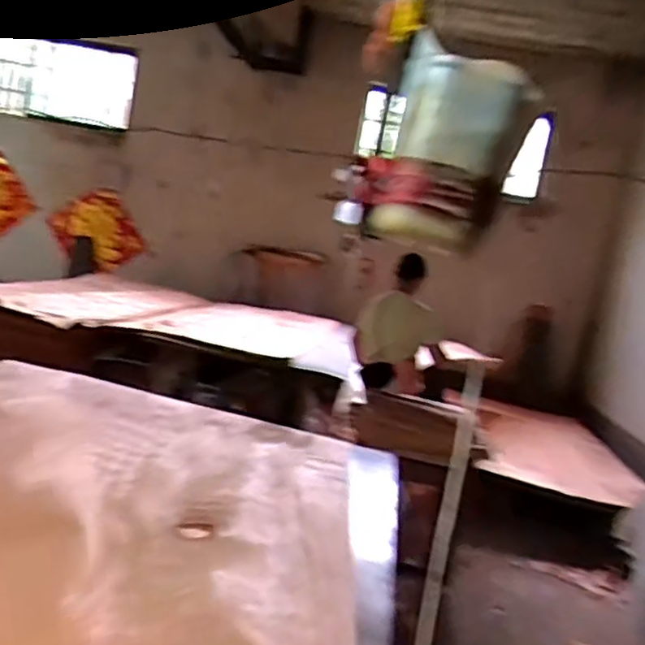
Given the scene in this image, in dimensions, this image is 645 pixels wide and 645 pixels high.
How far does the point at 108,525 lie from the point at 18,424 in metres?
0.574

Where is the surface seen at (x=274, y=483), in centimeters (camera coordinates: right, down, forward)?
(-12.4, 42.2, 167.3)

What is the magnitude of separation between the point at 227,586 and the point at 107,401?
1.169 meters

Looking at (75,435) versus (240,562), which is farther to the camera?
(75,435)

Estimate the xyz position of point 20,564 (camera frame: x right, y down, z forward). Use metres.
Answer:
(-0.543, 0.435, 1.151)

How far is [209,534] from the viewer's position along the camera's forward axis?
4.509ft

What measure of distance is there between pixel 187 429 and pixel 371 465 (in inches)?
23.44

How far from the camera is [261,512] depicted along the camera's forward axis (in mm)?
1516

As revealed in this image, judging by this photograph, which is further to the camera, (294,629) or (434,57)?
(294,629)

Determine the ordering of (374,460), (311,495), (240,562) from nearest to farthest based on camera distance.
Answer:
1. (240,562)
2. (311,495)
3. (374,460)

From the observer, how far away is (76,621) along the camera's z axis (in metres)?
1.024

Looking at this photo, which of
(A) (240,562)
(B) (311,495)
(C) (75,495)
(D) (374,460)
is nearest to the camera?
(A) (240,562)

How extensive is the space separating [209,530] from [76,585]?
0.328 m

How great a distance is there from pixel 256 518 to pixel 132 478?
0.342m

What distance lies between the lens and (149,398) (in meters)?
2.235

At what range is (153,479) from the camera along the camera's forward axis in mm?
1592

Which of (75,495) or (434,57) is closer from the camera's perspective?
(434,57)

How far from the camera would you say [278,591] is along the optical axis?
1.157 meters

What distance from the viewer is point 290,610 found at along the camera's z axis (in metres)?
1.112

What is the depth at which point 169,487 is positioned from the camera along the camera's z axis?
5.120ft

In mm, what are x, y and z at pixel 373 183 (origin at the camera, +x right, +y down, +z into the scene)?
(40, -109, 504)

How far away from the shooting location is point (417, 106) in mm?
493

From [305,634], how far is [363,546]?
16.62 inches
